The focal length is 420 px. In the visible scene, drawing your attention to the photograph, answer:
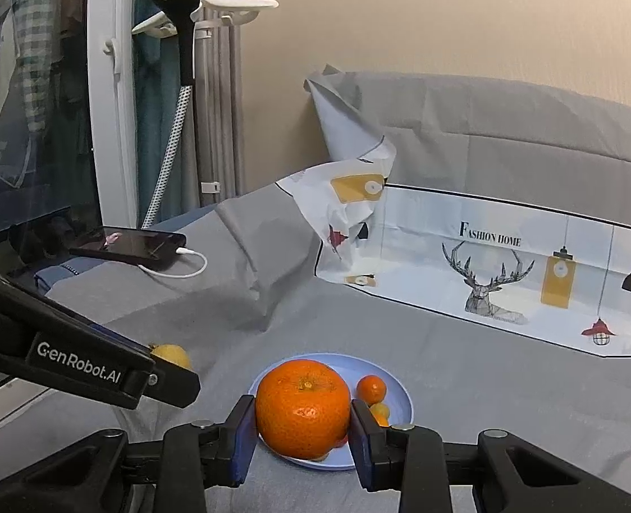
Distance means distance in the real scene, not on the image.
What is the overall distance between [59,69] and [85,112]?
39.1 cm

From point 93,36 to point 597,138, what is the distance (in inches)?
51.38

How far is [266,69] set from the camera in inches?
45.89

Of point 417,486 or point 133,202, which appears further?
point 133,202

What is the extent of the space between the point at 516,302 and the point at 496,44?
0.591 m

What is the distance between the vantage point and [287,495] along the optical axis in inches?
14.58

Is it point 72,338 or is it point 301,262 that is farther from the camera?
point 301,262

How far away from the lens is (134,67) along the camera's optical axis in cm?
104.3

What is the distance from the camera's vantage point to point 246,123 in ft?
4.143

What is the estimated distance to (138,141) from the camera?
109.3cm

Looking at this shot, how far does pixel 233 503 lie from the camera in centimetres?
36.1

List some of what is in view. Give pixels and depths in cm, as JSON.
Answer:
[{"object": "orange", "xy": [302, 406], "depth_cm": 12.0}, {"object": "plate", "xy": [392, 386], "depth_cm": 50.7}]

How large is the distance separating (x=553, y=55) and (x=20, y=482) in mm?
1048

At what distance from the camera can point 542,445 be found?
42.4cm

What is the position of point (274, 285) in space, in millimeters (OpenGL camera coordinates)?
(-64, -45, -645)

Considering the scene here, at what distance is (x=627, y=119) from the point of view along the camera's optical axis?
24.40 inches

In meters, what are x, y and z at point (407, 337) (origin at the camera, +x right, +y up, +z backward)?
(0.147, -0.126, -0.651)

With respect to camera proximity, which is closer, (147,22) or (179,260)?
(179,260)
